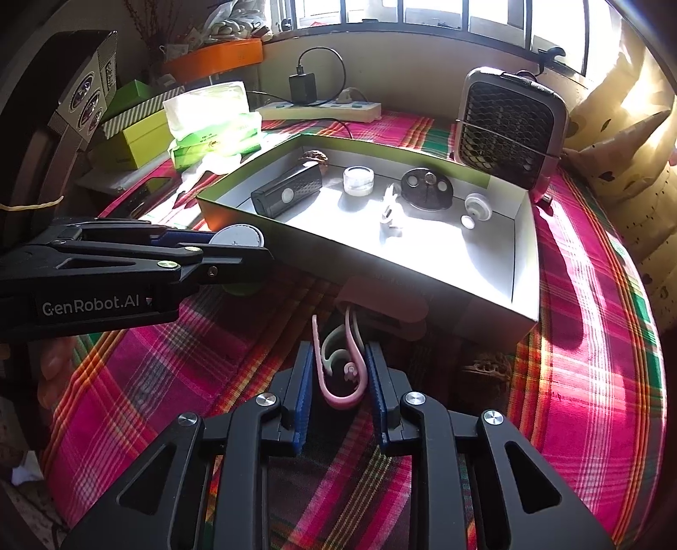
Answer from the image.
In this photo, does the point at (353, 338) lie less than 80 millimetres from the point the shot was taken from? No.
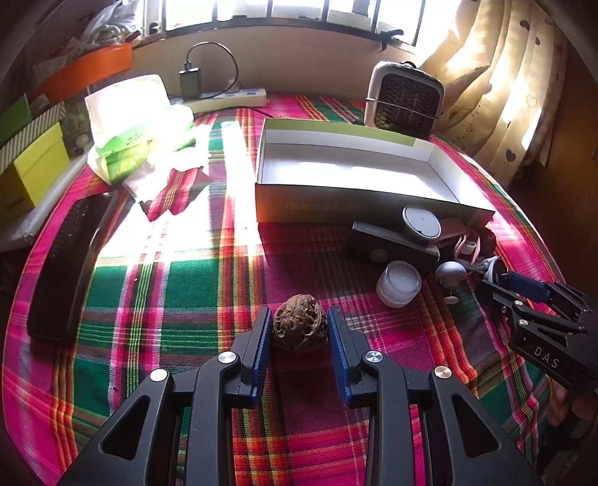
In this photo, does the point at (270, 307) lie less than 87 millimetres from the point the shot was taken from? No.
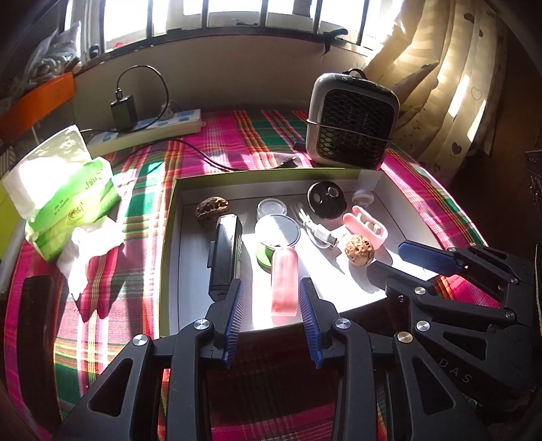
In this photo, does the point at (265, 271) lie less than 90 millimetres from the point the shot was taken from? No.
